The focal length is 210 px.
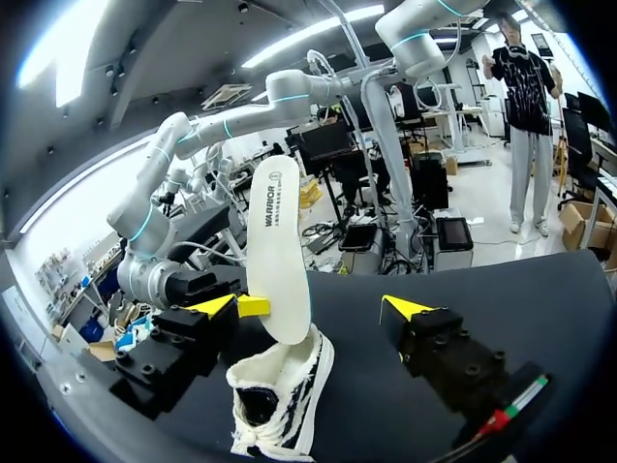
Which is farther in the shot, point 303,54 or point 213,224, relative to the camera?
point 303,54

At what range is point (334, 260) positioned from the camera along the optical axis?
1703mm

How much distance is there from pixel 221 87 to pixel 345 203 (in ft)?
12.84

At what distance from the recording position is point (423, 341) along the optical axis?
5.8 cm

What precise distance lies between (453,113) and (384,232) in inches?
116.39

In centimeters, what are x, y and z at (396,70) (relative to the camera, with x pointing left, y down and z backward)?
(-33.8, -61.9, -54.9)

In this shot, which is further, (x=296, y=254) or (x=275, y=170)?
(x=275, y=170)

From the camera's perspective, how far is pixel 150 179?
14.57 inches

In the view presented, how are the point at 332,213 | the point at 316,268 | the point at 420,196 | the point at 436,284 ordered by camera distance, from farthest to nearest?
the point at 332,213, the point at 316,268, the point at 420,196, the point at 436,284

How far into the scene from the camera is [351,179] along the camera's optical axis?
205.1cm

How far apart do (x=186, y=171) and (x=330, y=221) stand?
1.58 metres

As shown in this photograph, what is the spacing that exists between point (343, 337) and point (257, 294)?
15.8 centimetres

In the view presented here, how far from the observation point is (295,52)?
11.042 feet

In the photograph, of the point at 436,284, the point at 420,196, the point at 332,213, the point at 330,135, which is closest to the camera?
the point at 436,284

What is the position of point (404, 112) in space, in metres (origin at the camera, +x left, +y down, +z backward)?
(-0.468, -0.579, -0.799)

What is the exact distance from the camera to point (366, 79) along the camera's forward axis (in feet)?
2.15

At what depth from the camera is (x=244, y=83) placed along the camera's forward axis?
3842mm

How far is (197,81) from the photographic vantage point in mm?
3327

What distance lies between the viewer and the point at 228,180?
1.78m

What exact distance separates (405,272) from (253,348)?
1033 mm

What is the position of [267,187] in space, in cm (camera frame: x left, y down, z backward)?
(5.3, -5.7, -25.7)

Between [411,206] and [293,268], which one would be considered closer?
[293,268]

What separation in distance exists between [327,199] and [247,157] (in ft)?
12.54
